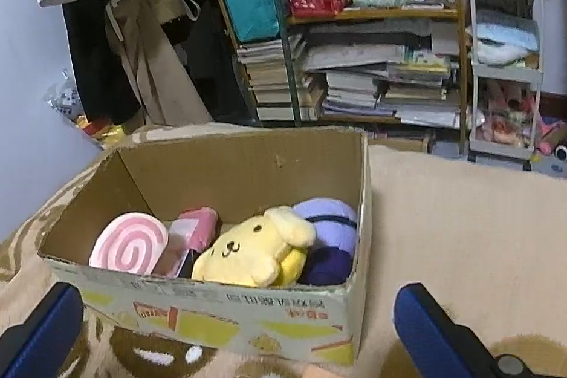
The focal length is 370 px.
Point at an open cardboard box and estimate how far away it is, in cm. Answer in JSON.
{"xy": [241, 319], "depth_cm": 22.5}
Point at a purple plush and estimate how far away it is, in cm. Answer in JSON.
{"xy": [329, 241], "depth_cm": 27.1}
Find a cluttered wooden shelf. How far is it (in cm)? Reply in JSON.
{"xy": [338, 13], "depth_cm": 89.6}
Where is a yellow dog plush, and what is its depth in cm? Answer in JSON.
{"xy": [256, 253], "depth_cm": 23.8}
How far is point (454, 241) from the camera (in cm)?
29.5
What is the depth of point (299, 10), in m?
0.94
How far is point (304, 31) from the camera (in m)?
1.03
